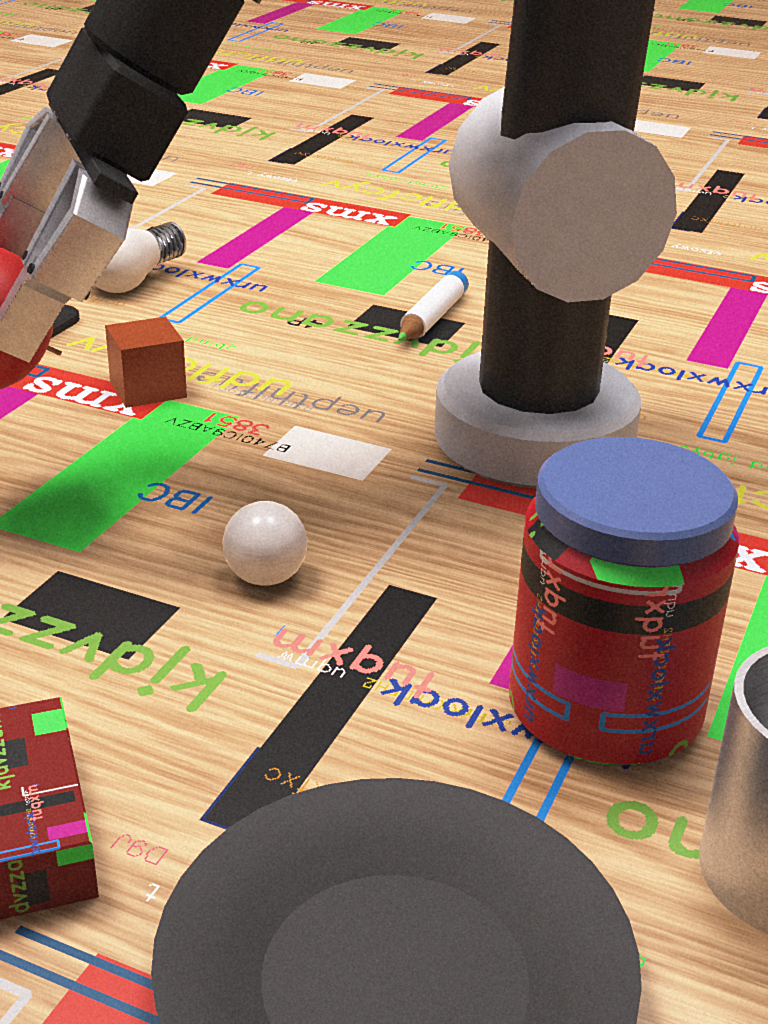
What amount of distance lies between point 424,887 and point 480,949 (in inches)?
1.28

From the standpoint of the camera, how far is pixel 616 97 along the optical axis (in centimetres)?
63.9

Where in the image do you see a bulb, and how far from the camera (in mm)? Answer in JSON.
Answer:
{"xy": [141, 256], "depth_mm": 916}

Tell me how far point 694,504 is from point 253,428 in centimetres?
33.7

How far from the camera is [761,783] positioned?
44.4 centimetres

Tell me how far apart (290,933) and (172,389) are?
0.412m

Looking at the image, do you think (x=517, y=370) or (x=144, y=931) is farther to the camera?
(x=517, y=370)

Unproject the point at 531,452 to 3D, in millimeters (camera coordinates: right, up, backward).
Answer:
(78, 31, -708)

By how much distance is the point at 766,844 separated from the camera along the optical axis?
1.481ft

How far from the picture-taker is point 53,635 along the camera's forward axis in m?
0.602

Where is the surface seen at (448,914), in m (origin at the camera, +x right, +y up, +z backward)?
(0.022, -0.140, -0.467)

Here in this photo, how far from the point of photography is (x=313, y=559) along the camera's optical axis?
65.9cm

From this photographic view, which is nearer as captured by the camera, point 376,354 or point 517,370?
point 517,370

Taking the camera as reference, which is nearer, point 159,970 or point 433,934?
point 159,970

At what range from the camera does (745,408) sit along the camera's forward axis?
810 mm

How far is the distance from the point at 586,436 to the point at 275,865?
320 mm

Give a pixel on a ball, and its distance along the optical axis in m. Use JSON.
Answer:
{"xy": [264, 543], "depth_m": 0.614}

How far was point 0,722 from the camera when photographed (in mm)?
510

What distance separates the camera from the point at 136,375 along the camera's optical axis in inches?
30.79
